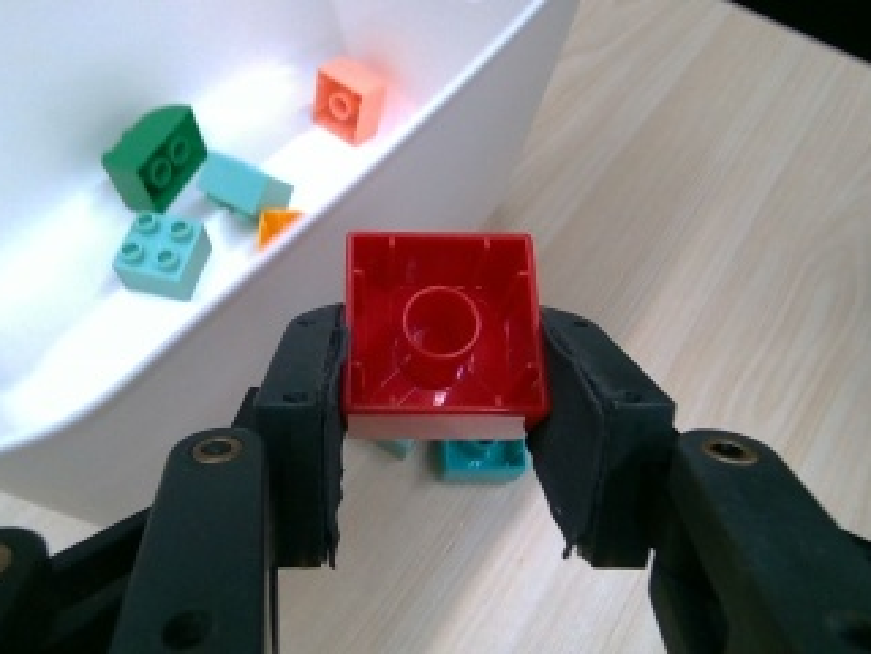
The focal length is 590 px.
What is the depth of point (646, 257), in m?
0.305
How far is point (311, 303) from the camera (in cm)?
14.4
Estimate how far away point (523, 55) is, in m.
0.175
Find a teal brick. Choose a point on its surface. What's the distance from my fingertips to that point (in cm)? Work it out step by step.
Where the fingertips would meet: pixel (439, 366), depth ≈ 11.4 cm
Teal brick: pixel (167, 249), depth ≈ 25.6 cm
Ahead = object depth − fingertip depth = 25.6 − 11.4 = 14.2 cm
Right of the fingertips ≈ -10.6 cm
Down from the fingertips ≈ -4.1 cm
Total distance = √(ahead² + right² + down²) = √(14.2² + (-10.6)² + (-4.1)²) = 18.2 cm
